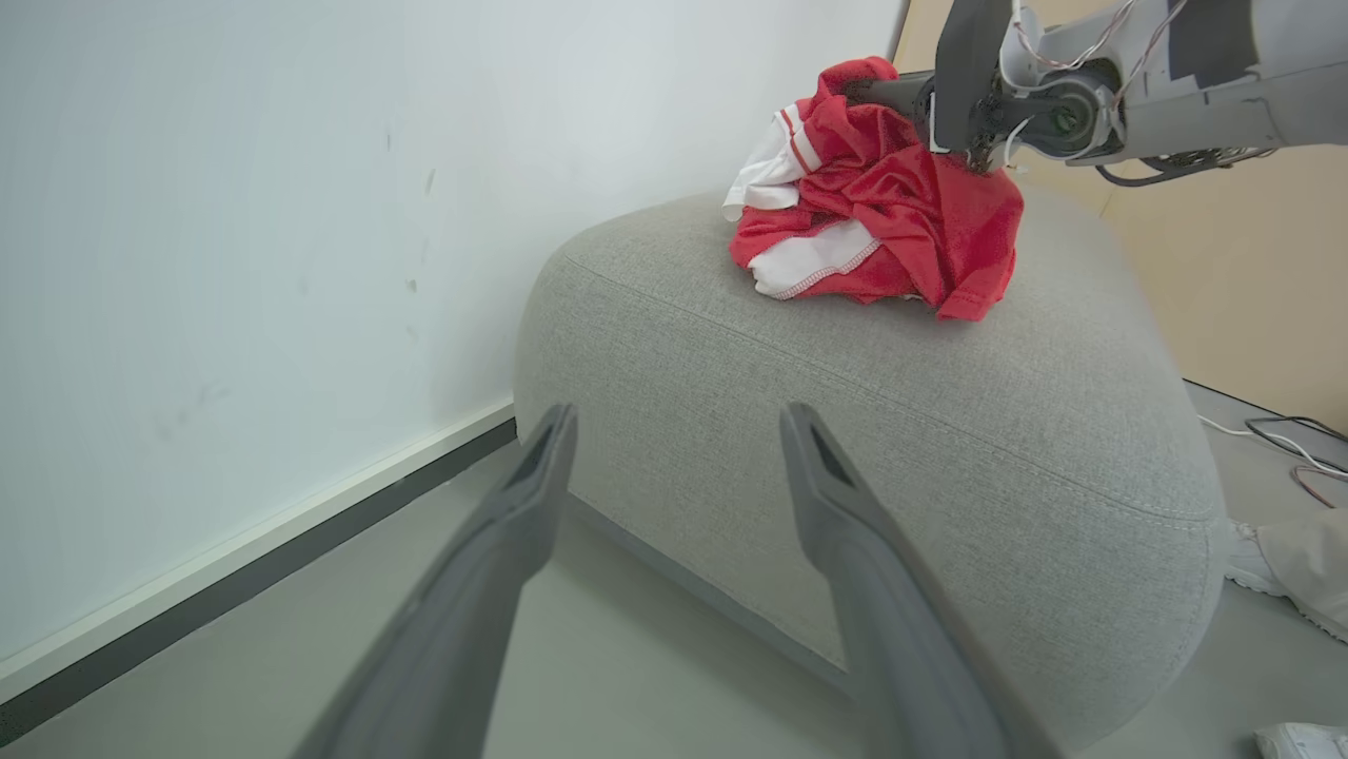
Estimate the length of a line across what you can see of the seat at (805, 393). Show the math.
Physical span ≈ 50.1 cm
Opposite edges: (526, 308), (1226, 522)
Span in pixels = sqrt((1226 - 526)^2 + (522 - 308)^2) = 732 px
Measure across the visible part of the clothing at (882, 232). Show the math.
Physical span ≈ 20.4 cm
Opposite edges: (771, 126), (976, 321)
Span in pixels = sqrt((976 - 771)^2 + (321 - 126)^2) = 283 px
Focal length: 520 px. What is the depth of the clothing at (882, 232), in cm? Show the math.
Distance = focal length * physical span / span in pixels = 520 * 20.4 / 283 = 37.5 cm
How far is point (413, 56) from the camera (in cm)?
39.5
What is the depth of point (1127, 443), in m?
0.299
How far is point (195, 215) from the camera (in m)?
0.325
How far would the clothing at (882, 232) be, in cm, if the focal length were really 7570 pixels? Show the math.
Distance = focal length * physical span / span in pixels = 7570 * 20.4 / 283 = 545.7 cm
